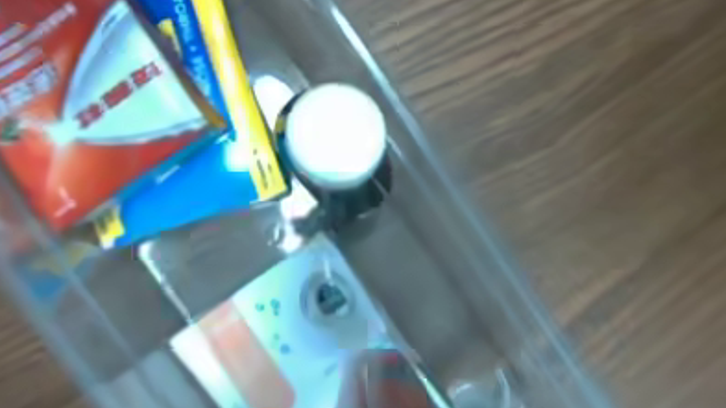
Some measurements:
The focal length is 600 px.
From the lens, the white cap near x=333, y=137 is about 17 cm away.
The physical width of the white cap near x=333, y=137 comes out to 3 cm.
